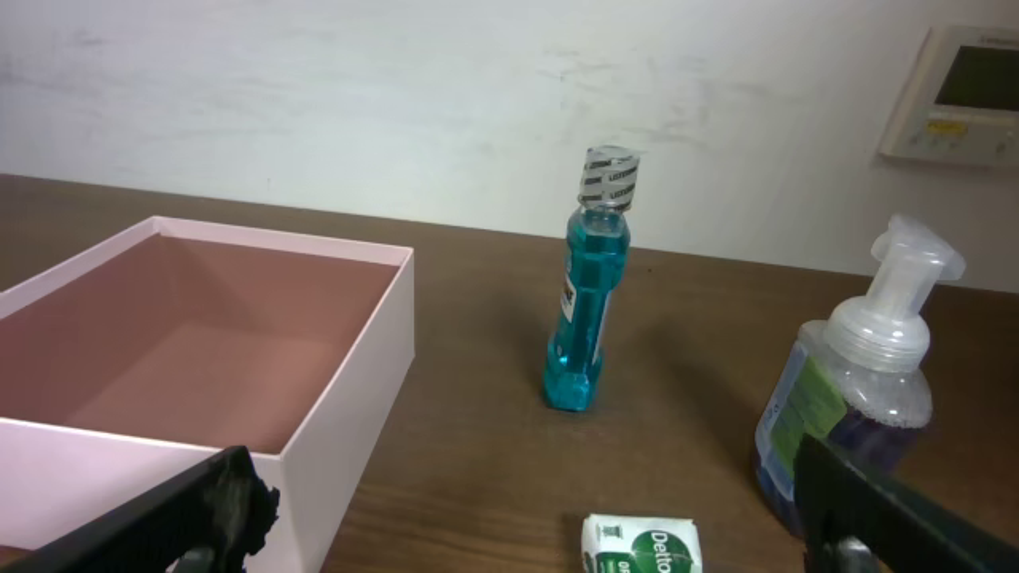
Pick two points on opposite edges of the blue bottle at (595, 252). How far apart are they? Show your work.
Physical size ≈ 17.5 cm
Opposite edges: (569, 409), (613, 146)
Size in the image = √((613 − 569)² + (409 − 146)²) = 267 px
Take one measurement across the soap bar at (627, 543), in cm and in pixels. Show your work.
Physical size ≈ 5.4 cm
Opposite edges: (581, 543), (698, 543)
Size in the image = 698 − 581 = 117 px
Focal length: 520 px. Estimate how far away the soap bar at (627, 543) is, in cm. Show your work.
Distance = focal length × physical size / size in the image = 520 × 5.4 / 117 = 24.0 cm
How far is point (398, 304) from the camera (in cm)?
33.3
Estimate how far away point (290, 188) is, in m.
0.635
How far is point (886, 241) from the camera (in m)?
0.251
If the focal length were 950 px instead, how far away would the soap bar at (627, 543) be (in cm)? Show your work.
Distance = focal length × physical size / size in the image = 950 × 5.4 / 117 = 43.8 cm
